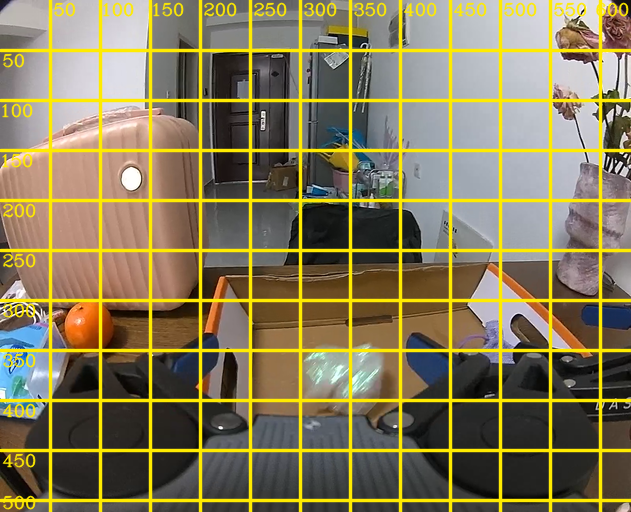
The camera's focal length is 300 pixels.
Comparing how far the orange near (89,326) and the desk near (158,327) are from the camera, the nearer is the orange.
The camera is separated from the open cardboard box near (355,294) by 325 mm.
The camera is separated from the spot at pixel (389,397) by 244 mm.
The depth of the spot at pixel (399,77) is 1736 mm.
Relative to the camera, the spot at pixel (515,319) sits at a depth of 279 mm.
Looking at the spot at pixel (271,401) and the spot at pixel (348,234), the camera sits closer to the spot at pixel (271,401).
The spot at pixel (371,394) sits 205 mm from the camera.
